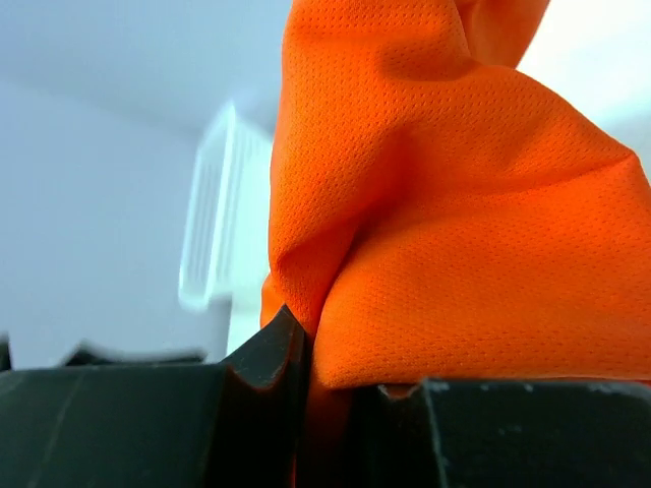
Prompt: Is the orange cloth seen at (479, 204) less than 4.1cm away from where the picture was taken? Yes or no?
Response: no

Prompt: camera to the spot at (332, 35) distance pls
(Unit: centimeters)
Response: approximately 8.3cm

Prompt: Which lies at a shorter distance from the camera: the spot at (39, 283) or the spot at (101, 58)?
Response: the spot at (101, 58)

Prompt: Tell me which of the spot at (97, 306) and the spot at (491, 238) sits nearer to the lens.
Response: the spot at (491, 238)

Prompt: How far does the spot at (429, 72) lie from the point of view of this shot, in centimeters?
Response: approximately 8.5cm

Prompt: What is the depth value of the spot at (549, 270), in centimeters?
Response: approximately 7.8cm

